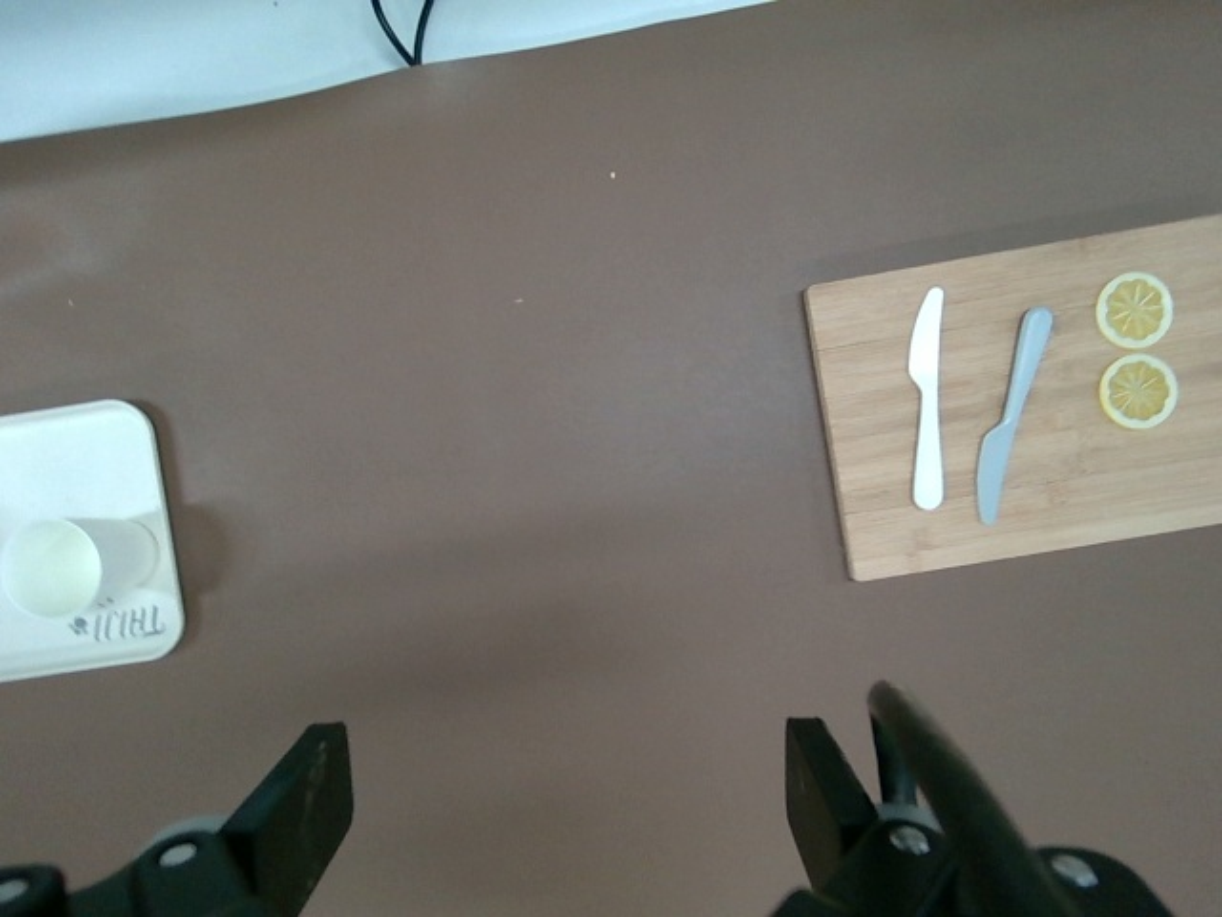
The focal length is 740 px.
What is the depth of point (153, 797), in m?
0.628
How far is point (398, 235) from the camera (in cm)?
60.7
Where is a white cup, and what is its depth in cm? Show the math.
Location: (62, 564)
Edge pixels: (79, 520), (79, 610)
Apparent size = 610 - 520 = 90 px
Real size ≈ 6.8 cm
Distance = focal length × real size / apparent size = 740 × 6.8 / 90 = 55.9 cm
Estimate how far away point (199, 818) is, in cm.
62.6
